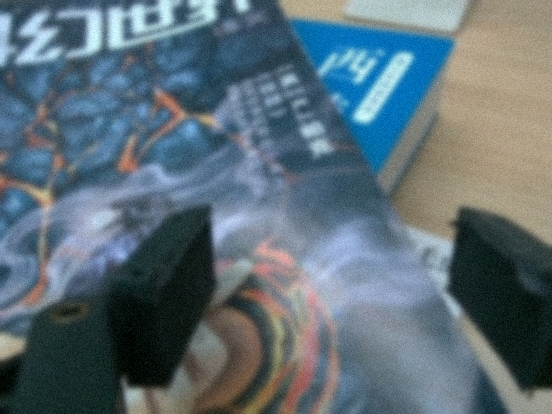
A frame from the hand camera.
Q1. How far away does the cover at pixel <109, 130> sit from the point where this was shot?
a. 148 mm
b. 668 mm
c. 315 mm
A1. a

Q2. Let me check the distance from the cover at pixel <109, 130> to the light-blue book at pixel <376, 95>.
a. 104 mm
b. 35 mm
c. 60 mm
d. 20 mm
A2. a

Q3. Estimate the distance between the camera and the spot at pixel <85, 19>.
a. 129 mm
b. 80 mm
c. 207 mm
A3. c

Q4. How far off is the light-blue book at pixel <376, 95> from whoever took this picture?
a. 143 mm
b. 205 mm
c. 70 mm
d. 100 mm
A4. a

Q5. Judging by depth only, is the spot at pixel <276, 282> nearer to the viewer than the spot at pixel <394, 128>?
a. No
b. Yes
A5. b

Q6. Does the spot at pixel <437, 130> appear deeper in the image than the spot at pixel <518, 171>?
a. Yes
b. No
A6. a

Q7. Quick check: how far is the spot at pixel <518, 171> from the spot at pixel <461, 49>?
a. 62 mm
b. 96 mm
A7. b

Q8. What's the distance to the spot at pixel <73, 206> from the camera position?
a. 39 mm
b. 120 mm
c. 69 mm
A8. b

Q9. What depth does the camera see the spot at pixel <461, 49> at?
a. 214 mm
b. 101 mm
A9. a

